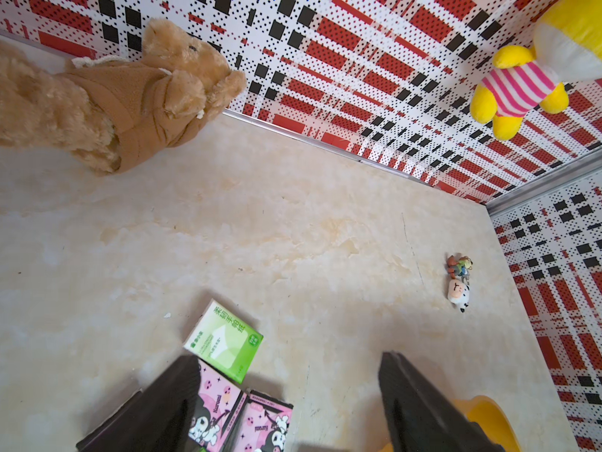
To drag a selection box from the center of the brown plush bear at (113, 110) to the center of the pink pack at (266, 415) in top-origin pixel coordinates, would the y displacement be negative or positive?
positive
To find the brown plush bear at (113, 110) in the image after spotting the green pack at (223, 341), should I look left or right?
left
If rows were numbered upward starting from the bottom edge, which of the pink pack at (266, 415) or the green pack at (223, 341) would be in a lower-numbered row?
the pink pack
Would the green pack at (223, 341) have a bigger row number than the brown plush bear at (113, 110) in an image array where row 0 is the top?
yes
